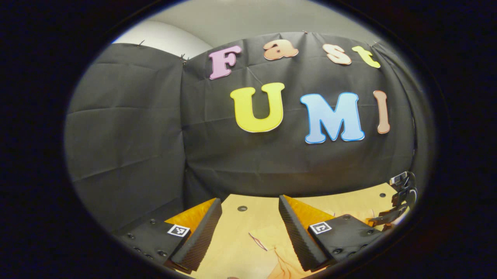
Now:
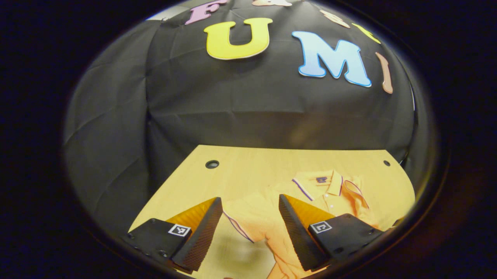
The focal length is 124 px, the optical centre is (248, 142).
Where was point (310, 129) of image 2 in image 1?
[313, 181]
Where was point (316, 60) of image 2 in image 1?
[318, 127]
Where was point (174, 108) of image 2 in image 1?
[212, 165]
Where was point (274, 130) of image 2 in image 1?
[287, 184]
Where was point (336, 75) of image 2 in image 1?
[334, 137]
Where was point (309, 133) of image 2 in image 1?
[313, 184]
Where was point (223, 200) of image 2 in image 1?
[255, 230]
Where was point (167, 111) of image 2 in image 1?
[206, 167]
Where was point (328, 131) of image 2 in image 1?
[327, 181]
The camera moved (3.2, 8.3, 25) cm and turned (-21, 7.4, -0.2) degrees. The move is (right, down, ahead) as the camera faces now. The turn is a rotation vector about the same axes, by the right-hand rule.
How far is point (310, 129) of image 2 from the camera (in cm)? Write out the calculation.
In image 1: (313, 181)
Lens distortion: too large to triangulate
Depth ≈ 50.9 cm
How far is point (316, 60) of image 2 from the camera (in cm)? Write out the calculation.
In image 1: (318, 127)
Lens distortion: too large to triangulate
Depth ≈ 35.0 cm
